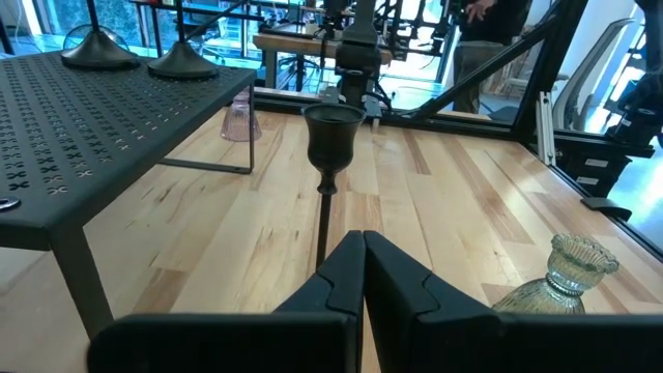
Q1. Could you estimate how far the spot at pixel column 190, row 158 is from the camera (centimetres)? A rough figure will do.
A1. 49 centimetres

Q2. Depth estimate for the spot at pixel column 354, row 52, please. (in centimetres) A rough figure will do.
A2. 64 centimetres

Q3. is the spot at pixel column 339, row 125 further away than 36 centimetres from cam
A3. Nope

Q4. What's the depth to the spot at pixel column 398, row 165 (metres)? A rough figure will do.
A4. 0.55 metres

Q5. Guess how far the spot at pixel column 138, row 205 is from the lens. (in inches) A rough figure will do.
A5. 15 inches

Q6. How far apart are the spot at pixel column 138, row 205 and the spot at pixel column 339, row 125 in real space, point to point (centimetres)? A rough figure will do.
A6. 31 centimetres

